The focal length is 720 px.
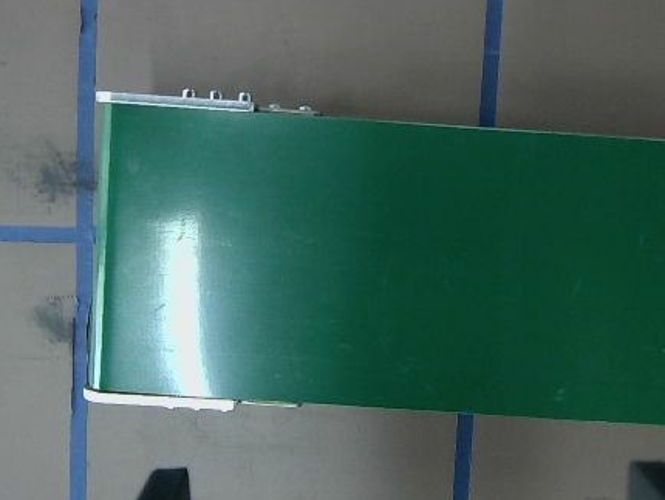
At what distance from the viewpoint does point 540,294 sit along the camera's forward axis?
37.0cm

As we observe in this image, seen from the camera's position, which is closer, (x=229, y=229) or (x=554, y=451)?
(x=229, y=229)

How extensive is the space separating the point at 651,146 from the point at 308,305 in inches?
7.69

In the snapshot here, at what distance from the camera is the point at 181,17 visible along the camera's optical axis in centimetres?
42.6

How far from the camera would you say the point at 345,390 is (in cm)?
37.6

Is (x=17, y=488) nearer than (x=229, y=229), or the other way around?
(x=229, y=229)

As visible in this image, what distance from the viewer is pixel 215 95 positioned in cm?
40.7

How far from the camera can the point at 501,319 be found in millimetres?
372

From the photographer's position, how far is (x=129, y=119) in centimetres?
36.3

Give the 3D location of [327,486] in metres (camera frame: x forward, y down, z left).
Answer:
(0.458, 0.149, 0.003)

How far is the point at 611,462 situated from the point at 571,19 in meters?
0.276

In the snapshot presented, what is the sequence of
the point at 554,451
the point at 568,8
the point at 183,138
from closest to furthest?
1. the point at 183,138
2. the point at 568,8
3. the point at 554,451

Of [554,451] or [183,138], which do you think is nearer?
[183,138]

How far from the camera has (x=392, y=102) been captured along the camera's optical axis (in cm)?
42.9

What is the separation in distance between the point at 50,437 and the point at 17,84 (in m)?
0.219

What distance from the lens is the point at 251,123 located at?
363 millimetres

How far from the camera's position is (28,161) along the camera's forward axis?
43.8 cm

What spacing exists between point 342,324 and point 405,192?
76 mm

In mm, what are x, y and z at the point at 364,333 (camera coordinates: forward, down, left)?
(373, 43, -17)

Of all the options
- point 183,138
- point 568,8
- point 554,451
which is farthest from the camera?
point 554,451

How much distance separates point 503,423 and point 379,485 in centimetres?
8.7

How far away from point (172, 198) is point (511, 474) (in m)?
0.271

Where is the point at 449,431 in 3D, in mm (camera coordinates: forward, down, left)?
(452, 113, -73)
